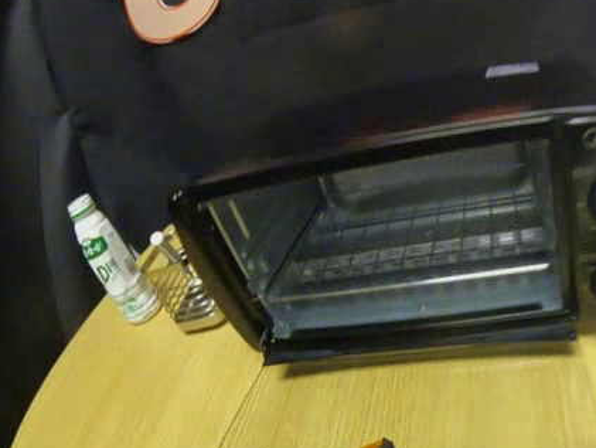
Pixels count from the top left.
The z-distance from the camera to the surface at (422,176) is 51.8 cm.
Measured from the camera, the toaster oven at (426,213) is 48.1 cm away.
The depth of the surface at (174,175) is 103.7 cm.
